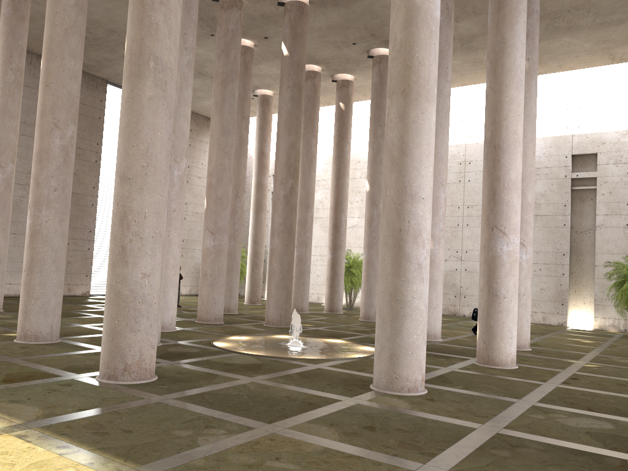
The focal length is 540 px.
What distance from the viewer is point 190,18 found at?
1460 cm

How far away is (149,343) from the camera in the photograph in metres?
8.07

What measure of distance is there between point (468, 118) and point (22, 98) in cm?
2001

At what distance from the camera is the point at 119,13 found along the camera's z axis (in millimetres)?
19343

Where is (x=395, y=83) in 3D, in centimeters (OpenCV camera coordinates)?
(128, -239, 857)

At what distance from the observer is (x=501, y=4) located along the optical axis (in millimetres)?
11680

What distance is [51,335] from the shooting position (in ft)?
36.6

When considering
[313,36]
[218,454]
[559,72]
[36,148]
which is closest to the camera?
[218,454]

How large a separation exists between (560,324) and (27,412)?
859 inches

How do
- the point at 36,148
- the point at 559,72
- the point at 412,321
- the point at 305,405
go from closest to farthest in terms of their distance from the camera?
the point at 305,405
the point at 412,321
the point at 36,148
the point at 559,72

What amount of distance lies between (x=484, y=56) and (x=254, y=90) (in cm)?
1116

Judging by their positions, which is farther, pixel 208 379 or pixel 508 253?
pixel 508 253

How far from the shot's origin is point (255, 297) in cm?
2614

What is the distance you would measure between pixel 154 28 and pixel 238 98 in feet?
42.1

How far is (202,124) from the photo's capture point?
31812mm

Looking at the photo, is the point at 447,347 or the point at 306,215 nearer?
the point at 447,347

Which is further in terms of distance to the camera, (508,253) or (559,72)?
(559,72)

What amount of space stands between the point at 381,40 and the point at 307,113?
4457 millimetres

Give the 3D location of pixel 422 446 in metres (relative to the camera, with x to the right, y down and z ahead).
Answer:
(1.14, 2.20, 5.69)

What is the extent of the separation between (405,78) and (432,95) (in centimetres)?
51

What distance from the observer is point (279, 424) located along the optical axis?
6184 mm

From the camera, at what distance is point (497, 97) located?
38.0ft

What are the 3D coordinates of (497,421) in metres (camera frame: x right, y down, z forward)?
(2.33, 2.35, 6.88)
